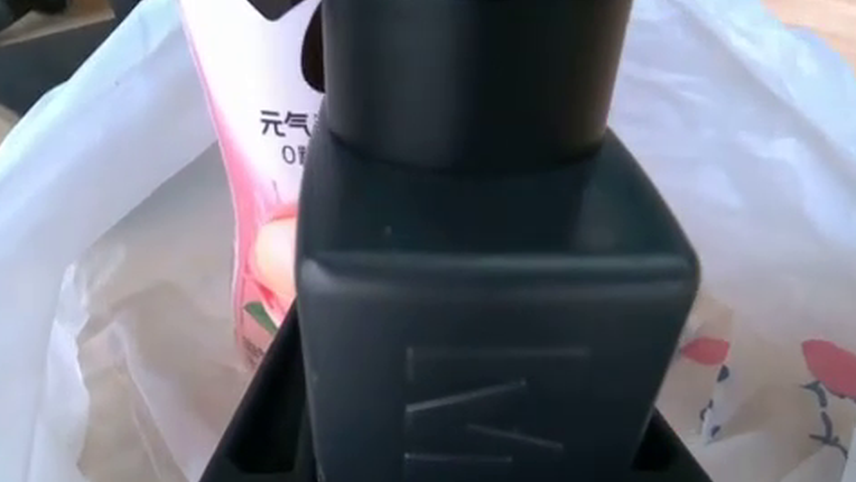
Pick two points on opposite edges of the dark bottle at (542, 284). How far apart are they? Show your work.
Physical size ~ 3.3 cm
Opposite edges: (298, 284), (696, 284)
Apparent size = 696 - 298 = 398 px
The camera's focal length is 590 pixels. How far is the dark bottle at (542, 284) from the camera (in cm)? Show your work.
Distance = focal length * physical size / apparent size = 590 * 3.3 / 398 = 4.9 cm
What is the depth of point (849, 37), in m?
0.35
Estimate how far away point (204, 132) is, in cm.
17.7
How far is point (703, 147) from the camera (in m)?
0.17
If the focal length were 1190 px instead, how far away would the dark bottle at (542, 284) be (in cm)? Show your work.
Distance = focal length * physical size / apparent size = 1190 * 3.3 / 398 = 9.9 cm
